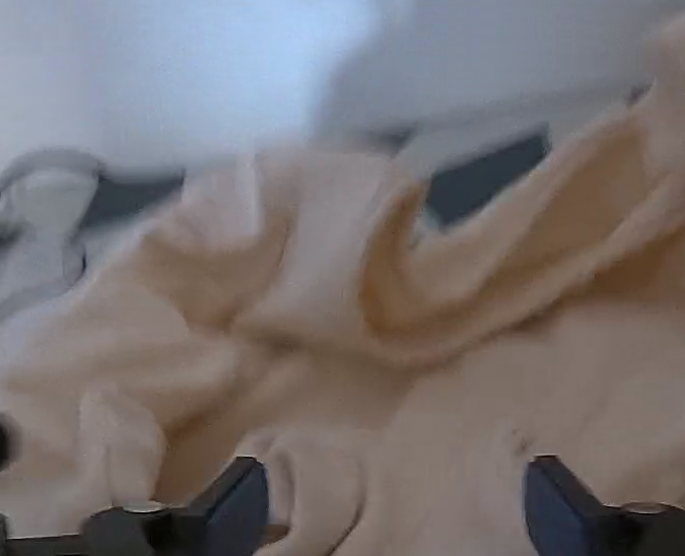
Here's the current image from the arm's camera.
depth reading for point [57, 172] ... 67.6 centimeters.
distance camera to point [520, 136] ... 51.3 centimeters.
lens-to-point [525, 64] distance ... 55.0 centimeters.
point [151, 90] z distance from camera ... 61.9 centimeters.
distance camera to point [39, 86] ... 63.3 centimeters.
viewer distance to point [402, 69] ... 57.3 centimeters.
